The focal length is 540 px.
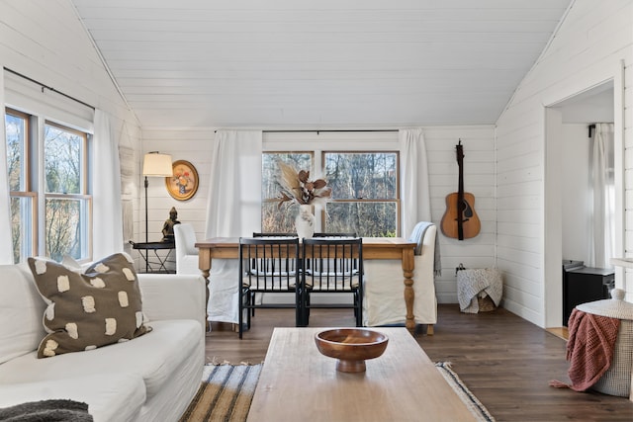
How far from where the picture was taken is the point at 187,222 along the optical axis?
615 cm

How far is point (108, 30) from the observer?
15.3ft

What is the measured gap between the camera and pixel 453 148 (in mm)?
6129

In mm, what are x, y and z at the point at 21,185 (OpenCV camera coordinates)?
(-2120, -185, 3848)

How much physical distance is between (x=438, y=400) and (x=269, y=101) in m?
4.36

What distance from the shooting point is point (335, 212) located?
244 inches

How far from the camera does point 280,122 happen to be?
19.8 feet

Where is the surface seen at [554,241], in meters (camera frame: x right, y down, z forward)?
(2.13, 0.27, 4.80)

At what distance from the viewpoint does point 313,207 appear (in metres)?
5.03

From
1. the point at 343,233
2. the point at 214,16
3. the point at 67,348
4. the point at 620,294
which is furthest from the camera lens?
the point at 343,233

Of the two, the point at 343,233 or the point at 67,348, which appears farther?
the point at 343,233

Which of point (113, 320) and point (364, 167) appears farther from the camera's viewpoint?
point (364, 167)

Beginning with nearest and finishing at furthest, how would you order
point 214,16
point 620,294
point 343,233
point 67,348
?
point 67,348
point 620,294
point 214,16
point 343,233

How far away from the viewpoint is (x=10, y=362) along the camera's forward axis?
7.09ft

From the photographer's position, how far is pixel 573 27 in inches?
171

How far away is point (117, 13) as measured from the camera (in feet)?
14.7

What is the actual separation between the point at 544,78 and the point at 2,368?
15.3 ft

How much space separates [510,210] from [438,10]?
2261 millimetres

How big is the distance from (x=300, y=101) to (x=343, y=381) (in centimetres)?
412

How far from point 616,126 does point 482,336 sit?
1949mm

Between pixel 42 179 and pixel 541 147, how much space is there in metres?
4.18

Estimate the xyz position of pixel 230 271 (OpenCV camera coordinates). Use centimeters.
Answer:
(-77, 54, 482)

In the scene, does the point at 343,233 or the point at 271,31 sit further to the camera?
the point at 343,233
